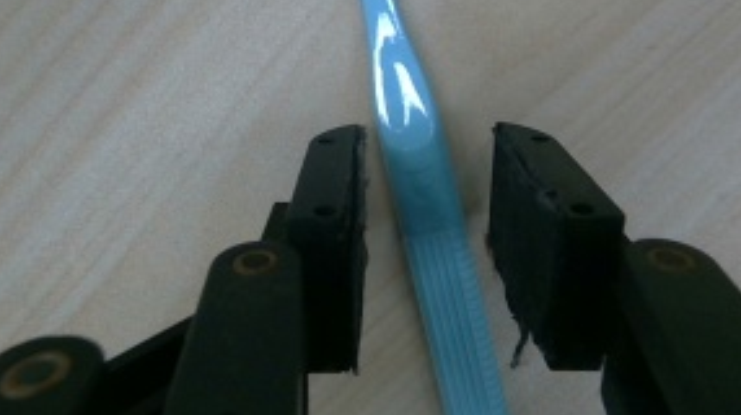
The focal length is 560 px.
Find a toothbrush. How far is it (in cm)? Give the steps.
Position in the image: (408, 120)
Edges: (380, 135), (438, 121)
Size in pixels = √((438 − 380)² + (135 − 121)²) = 60 px
True size ≈ 1.2 cm
Depth = focal length × true size / size in pixels = 560 × 1.2 / 60 = 11.2 cm
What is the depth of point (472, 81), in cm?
11.6
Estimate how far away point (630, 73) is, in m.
0.115
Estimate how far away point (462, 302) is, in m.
0.115
